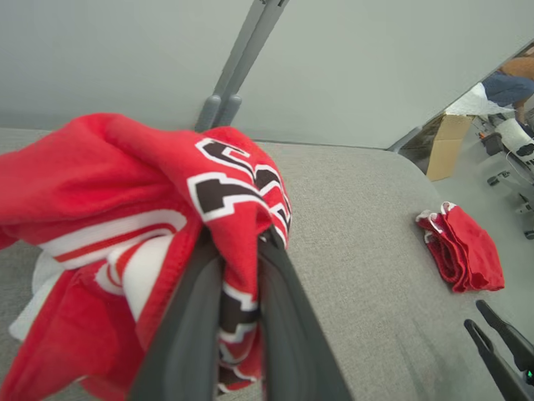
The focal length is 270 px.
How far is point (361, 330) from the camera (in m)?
0.29
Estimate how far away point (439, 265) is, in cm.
39.7
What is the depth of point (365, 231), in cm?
36.9
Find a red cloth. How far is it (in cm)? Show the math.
Location: (461, 245)
Edges: (442, 204), (481, 289)
Span in pixels = √((481 − 442)² + (289 − 204)²) = 94 px
Actual span ≈ 13.3 cm
Distance = focal length × actual span ÷ span in pixels = 270 × 13.3 ÷ 94 = 38.2 cm
